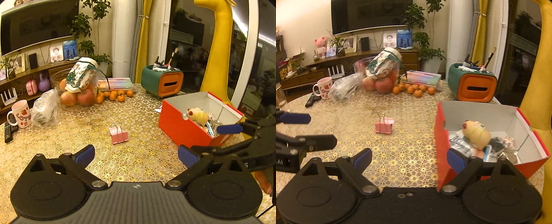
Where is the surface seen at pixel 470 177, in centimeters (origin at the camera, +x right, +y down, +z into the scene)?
(3.2, 3.6, 6.4)

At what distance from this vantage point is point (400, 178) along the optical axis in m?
0.280

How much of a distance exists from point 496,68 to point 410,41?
1.211 m

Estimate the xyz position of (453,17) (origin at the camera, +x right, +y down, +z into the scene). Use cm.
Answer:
(48.8, -115.7, 129.6)

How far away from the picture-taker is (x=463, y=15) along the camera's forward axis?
3.940 feet

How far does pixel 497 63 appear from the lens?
4.188 feet

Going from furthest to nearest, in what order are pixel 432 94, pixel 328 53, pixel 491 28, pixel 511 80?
pixel 328 53, pixel 511 80, pixel 491 28, pixel 432 94

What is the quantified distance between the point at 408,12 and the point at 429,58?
65.7 centimetres

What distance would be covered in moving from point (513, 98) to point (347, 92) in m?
1.901

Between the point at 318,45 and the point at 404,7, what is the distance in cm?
142.7

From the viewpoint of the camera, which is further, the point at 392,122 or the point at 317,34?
the point at 317,34

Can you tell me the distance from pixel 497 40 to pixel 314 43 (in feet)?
8.517

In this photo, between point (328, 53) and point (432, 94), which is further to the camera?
point (328, 53)

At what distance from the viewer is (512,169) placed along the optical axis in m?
0.066

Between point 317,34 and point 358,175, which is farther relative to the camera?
point 317,34

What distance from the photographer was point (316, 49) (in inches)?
63.18

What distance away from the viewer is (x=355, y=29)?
5.048 ft

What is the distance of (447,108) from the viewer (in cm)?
36.4

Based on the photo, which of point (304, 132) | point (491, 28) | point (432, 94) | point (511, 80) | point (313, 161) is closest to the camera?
point (313, 161)

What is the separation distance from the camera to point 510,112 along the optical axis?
356mm

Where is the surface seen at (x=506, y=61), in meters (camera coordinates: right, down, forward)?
(1.118, -0.628, 1.274)

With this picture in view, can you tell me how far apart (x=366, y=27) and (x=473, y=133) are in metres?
1.948

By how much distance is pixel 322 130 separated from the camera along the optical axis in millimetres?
396
